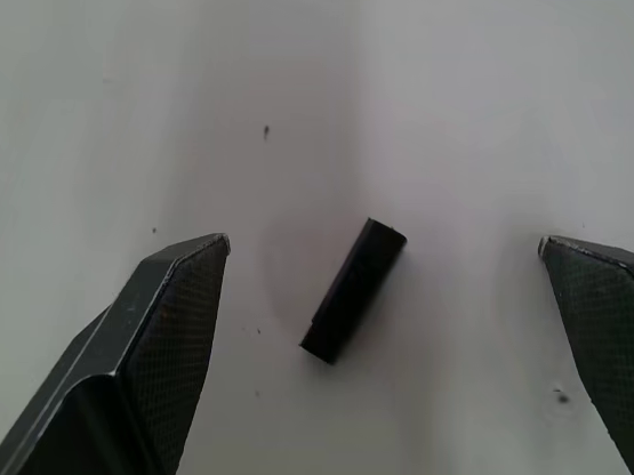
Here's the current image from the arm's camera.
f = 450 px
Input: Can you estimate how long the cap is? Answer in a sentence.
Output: It measures roughly 3.5 centimeters.
